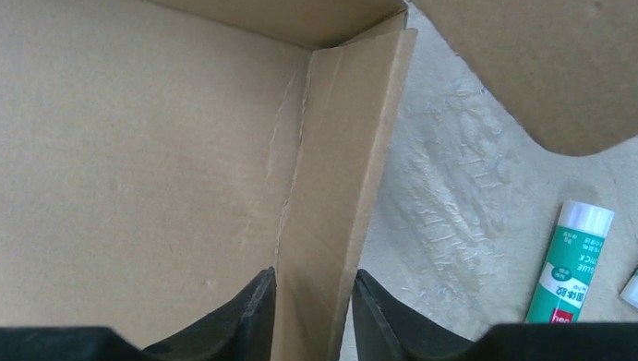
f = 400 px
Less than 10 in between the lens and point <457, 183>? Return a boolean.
true
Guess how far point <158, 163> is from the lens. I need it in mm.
162 mm
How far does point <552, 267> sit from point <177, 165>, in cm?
17.1 cm
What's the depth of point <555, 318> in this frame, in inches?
6.9 in
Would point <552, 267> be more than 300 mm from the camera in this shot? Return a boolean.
false
